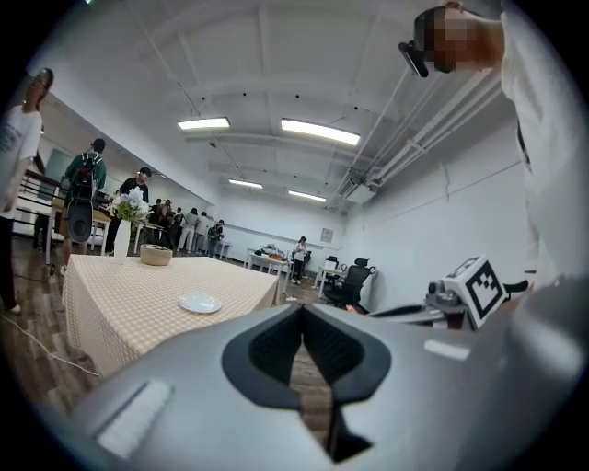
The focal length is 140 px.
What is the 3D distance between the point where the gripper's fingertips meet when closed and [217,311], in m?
0.46

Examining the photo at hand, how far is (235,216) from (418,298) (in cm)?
616.6

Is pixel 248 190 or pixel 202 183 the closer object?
pixel 202 183

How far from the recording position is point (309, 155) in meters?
3.07

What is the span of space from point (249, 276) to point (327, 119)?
3.04m

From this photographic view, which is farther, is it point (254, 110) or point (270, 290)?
point (254, 110)

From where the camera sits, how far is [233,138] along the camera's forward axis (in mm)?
3040

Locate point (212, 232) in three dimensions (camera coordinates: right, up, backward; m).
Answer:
(-3.222, 0.088, -4.784)

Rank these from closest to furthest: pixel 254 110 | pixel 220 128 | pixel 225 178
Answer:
pixel 254 110 < pixel 220 128 < pixel 225 178

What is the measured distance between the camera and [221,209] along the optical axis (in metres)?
5.58

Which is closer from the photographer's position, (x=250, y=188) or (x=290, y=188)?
(x=290, y=188)

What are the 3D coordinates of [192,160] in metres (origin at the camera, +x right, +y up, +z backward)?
(-3.410, 2.430, -3.590)

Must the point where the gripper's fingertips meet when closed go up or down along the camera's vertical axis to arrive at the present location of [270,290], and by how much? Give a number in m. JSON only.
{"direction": "down", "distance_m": 0.319}

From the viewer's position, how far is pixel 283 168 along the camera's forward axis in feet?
13.63

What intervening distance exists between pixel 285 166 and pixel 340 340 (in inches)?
178.48

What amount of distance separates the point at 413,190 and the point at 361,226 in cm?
212.6

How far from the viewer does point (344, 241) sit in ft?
17.00

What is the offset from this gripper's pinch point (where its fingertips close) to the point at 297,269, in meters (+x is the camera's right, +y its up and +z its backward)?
(0.012, -1.086, -4.375)

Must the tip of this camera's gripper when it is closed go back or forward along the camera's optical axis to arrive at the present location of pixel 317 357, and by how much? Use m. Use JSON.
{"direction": "back", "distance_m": 0.034}

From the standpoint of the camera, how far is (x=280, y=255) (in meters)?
2.95

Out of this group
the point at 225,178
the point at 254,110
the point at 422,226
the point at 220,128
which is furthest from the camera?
the point at 225,178

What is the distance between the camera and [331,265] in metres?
3.88

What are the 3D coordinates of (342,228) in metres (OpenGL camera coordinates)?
(1.891, 0.250, -5.578)

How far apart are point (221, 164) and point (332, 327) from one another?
229.55 inches

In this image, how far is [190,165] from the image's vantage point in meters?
3.55

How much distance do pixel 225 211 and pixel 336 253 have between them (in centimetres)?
499.6

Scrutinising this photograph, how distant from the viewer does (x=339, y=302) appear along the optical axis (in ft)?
6.88
